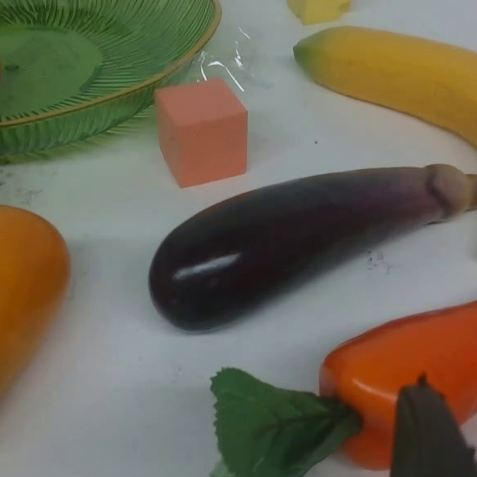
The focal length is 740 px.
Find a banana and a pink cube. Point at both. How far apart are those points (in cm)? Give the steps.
Banana: at (422, 77), depth: about 36.9 cm
Pink cube: at (202, 114), depth: about 33.4 cm
Difference in the image plane: about 11.2 cm
Depth difference = 36.9 - 33.4 = 3.5 cm
Total distance = sqrt(difference in the image plane^2 + depth difference^2) = sqrt(11.2^2 + 3.5^2) = 11.7 cm
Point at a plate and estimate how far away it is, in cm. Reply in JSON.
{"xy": [101, 20], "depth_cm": 47.7}
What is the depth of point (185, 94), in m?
0.34
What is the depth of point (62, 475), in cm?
24.6
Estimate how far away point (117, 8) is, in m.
0.47
